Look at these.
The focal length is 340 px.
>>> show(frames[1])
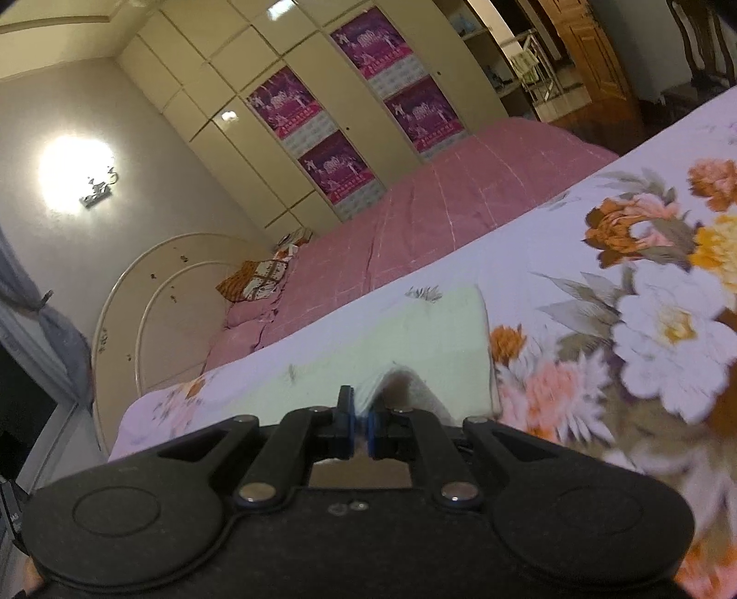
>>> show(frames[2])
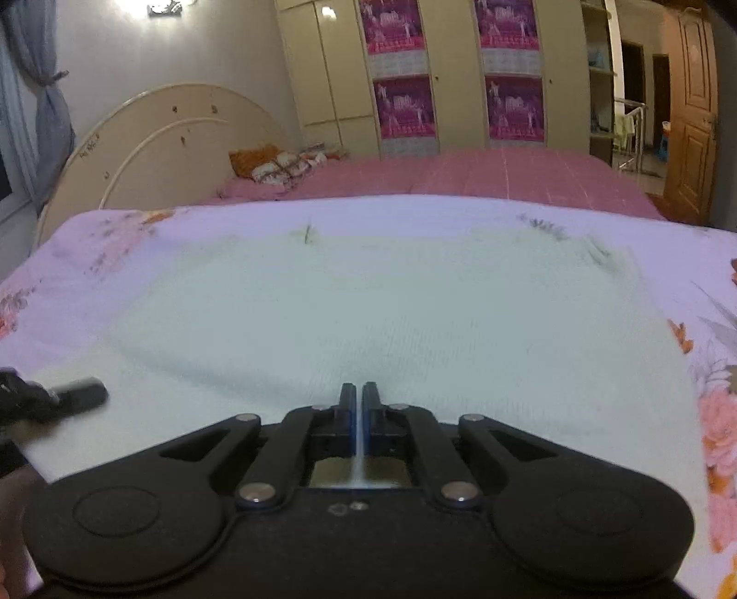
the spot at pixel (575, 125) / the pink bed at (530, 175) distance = 118 centimetres.
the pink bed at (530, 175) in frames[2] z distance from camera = 117 centimetres.
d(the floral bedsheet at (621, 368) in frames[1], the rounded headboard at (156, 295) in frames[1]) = 179 centimetres.
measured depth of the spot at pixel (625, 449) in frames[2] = 10 centimetres.
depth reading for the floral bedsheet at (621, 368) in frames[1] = 20 centimetres.
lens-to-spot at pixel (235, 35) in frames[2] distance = 144 centimetres.
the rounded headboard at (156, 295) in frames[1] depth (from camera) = 151 centimetres.
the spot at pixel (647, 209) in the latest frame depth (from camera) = 85 centimetres.
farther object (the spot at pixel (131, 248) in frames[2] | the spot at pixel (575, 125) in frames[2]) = The spot at pixel (575, 125) in frames[2].
